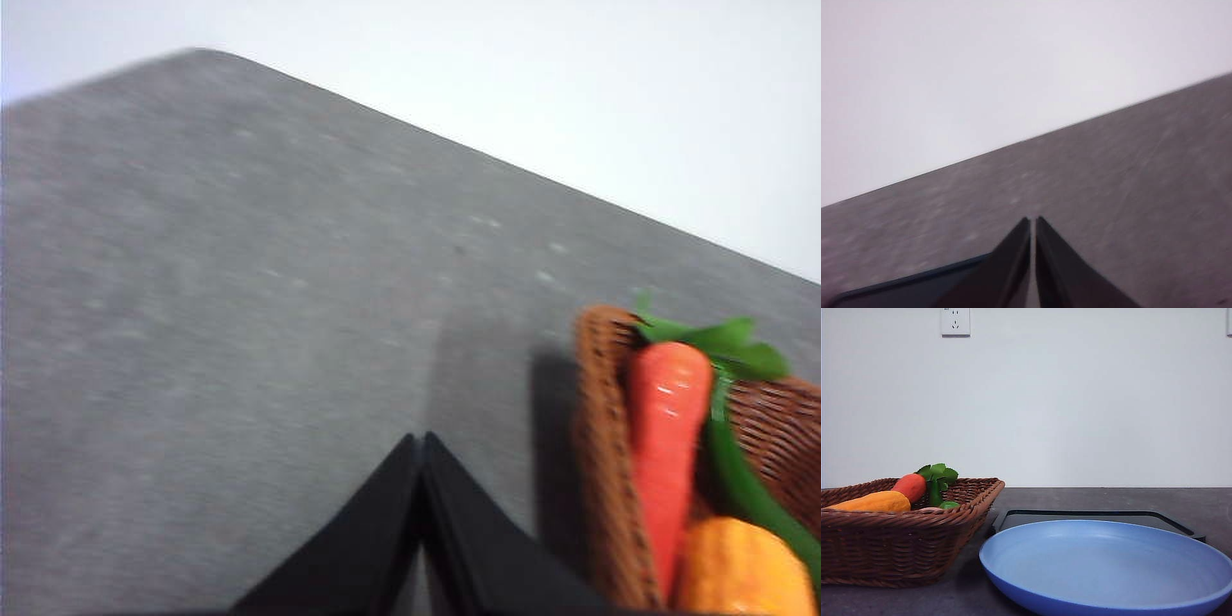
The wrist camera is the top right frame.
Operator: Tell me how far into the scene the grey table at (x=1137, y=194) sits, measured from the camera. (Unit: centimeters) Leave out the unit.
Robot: 40.4
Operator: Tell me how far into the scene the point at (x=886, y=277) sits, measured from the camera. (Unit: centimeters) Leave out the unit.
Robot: 42.7
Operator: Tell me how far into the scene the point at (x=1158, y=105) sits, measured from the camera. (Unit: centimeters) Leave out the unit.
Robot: 65.7
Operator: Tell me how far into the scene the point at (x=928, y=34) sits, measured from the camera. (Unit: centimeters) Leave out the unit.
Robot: 66.3
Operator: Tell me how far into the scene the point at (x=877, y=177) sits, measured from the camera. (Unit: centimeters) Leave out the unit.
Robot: 79.5
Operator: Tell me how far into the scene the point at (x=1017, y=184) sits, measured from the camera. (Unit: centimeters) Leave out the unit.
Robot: 55.4
